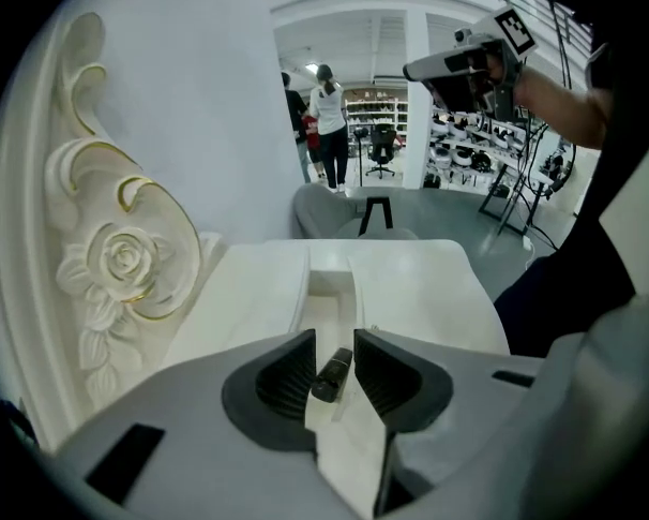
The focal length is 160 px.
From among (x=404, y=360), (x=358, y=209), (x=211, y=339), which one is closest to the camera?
(x=404, y=360)

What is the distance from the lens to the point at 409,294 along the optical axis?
0.641ft

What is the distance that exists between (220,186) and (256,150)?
14.2 cm

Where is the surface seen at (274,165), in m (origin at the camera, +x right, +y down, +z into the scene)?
(-0.136, -0.250, 0.386)

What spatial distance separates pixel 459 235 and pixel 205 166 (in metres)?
2.11

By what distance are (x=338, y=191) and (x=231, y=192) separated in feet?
8.53

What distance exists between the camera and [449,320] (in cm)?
16.9

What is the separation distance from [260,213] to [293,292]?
0.25 m

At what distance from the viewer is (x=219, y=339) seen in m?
0.15

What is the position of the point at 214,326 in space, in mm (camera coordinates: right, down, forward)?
(-126, 77, 161)

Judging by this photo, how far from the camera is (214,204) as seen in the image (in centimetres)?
22.6

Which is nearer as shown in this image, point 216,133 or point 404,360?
point 404,360

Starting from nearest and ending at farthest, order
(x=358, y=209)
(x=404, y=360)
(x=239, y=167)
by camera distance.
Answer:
(x=404, y=360) → (x=239, y=167) → (x=358, y=209)

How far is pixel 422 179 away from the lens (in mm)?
2073

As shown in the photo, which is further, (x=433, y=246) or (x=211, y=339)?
(x=433, y=246)

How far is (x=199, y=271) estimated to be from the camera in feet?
0.59

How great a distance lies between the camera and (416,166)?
196.8cm

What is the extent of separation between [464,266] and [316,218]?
0.50 metres

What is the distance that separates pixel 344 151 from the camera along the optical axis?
208.5 centimetres

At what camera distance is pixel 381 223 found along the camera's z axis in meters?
0.97

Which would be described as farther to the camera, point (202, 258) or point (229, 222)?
point (229, 222)

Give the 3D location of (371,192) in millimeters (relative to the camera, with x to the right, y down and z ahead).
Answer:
(738, -1080, 2393)

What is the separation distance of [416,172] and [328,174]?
135.2 centimetres
